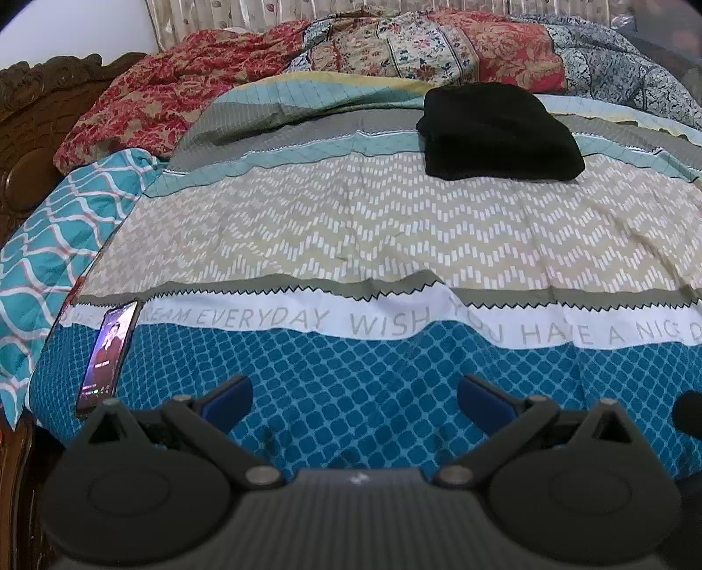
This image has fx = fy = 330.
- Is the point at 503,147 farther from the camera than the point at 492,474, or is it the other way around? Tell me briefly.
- The point at 503,147, I'd say.
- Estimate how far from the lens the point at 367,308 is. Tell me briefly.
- 26.5 centimetres from the camera.
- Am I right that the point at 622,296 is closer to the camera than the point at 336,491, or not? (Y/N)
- N
